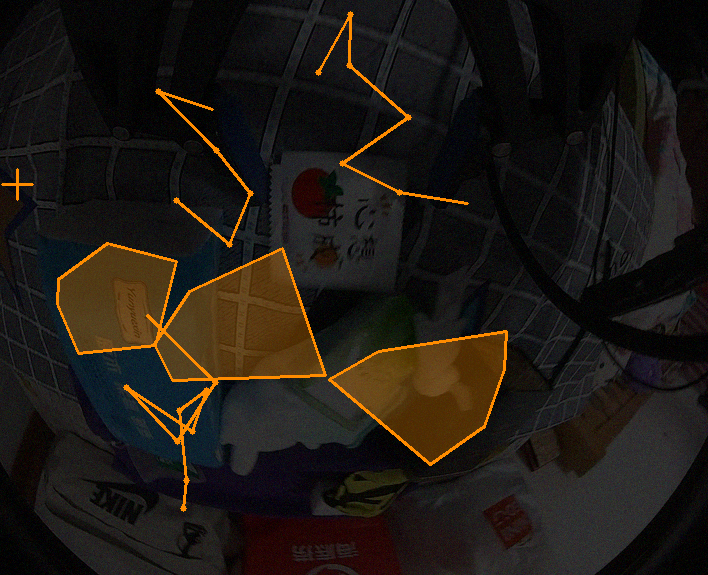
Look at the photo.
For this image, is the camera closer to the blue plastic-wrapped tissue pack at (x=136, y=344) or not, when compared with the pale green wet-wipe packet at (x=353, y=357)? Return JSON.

{"estimate": true}

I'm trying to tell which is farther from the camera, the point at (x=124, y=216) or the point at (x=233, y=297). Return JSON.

{"estimate": "point at (x=233, y=297)"}

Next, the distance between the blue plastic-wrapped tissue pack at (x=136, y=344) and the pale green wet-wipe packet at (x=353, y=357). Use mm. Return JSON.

{"estimate_mm": 100}

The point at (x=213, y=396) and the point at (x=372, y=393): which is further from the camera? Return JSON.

{"estimate": "point at (x=372, y=393)"}

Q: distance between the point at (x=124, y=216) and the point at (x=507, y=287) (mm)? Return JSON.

{"estimate_mm": 226}

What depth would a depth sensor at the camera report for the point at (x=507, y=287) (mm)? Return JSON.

{"estimate_mm": 168}

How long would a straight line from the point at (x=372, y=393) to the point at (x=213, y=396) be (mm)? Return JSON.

{"estimate_mm": 88}

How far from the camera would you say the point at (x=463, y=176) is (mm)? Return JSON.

{"estimate_mm": 86}

